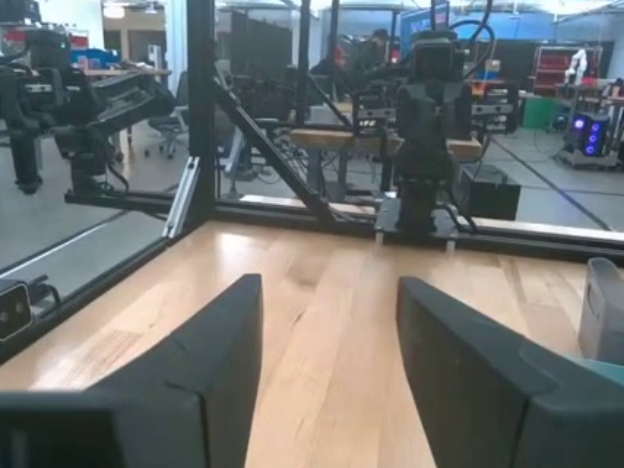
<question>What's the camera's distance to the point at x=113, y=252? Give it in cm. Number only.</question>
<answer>277.9</answer>
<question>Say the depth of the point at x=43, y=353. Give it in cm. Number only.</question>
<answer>42.3</answer>
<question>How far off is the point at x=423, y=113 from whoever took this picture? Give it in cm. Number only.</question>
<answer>54.7</answer>
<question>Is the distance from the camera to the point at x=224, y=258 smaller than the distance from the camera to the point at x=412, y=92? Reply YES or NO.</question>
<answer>NO</answer>
